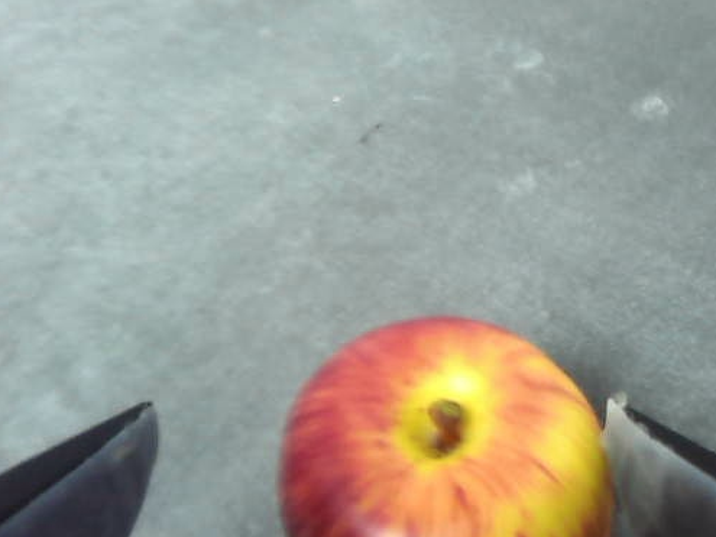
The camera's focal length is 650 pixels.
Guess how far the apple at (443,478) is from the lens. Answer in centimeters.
11.6
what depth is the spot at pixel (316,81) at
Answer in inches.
13.1
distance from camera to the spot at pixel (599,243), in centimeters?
23.1
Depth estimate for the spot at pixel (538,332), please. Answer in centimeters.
21.2
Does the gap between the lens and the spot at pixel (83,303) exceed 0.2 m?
yes
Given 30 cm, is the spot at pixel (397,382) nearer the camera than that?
yes
